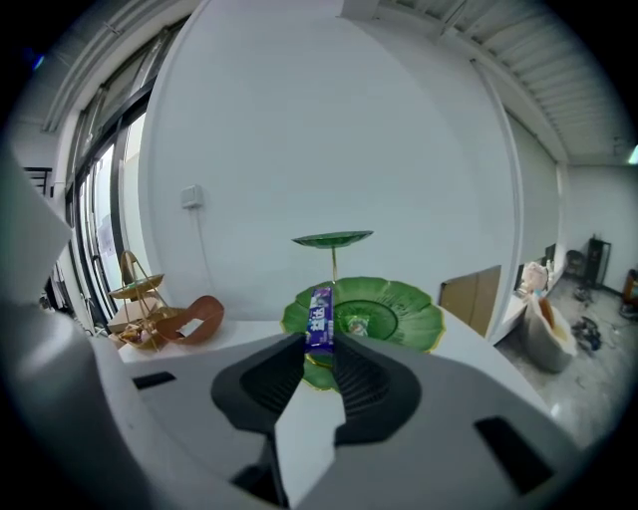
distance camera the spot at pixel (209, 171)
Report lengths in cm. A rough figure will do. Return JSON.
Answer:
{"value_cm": 47}
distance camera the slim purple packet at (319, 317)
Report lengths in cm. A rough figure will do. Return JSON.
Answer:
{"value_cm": 12}
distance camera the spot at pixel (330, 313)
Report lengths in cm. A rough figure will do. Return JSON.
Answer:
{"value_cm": 12}
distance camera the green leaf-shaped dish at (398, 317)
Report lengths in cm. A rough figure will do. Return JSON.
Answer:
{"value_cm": 18}
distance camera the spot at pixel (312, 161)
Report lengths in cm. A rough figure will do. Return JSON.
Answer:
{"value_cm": 49}
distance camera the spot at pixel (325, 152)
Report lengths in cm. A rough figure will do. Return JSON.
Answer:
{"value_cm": 49}
